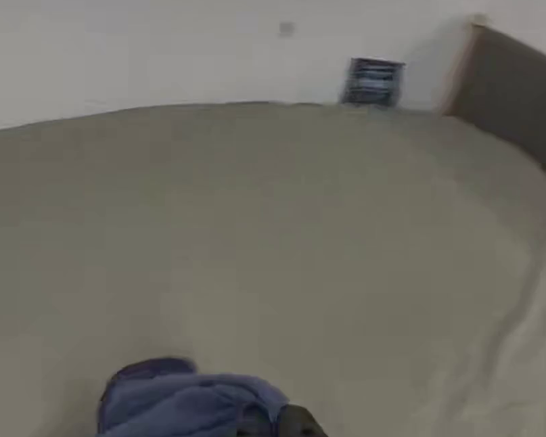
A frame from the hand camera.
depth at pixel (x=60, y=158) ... 0.65 metres.
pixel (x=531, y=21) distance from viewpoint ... 1.09 metres.
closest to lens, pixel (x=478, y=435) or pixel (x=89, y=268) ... Pixel (x=478, y=435).
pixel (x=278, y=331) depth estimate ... 0.41 metres.
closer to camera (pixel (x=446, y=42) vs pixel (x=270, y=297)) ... Pixel (x=270, y=297).
